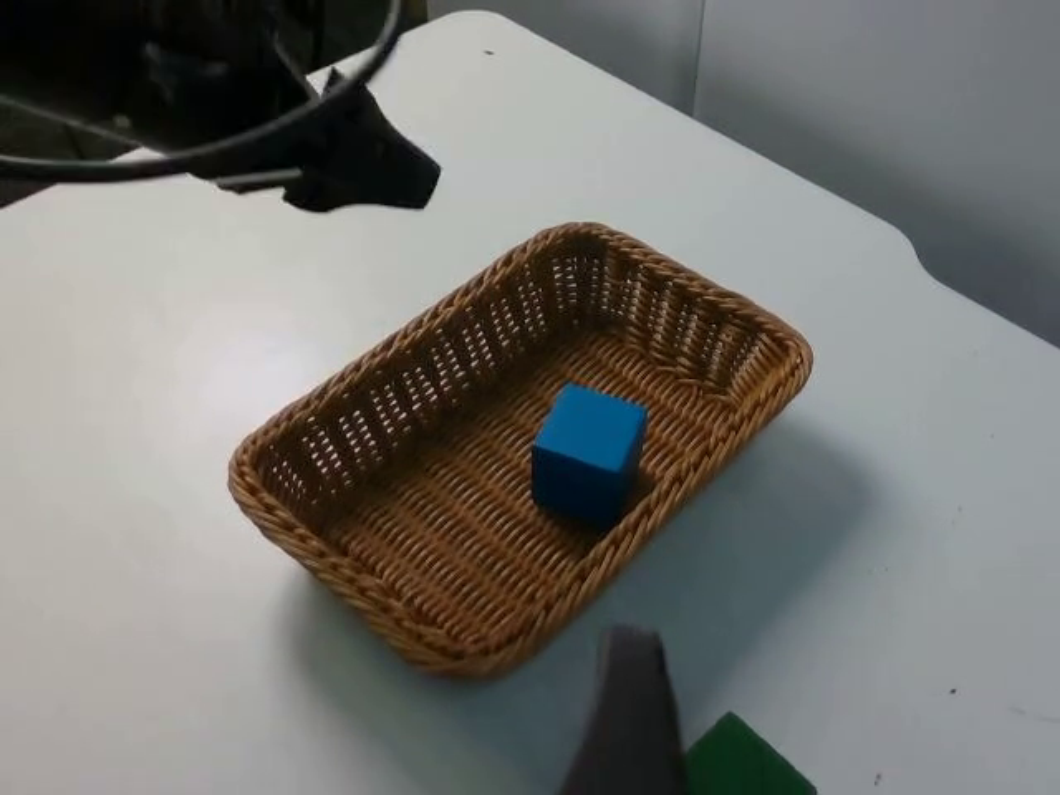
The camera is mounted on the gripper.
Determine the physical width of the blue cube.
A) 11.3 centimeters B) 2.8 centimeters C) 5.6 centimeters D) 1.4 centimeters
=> C) 5.6 centimeters
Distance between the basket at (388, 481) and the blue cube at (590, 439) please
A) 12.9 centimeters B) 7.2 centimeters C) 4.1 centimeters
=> A) 12.9 centimeters
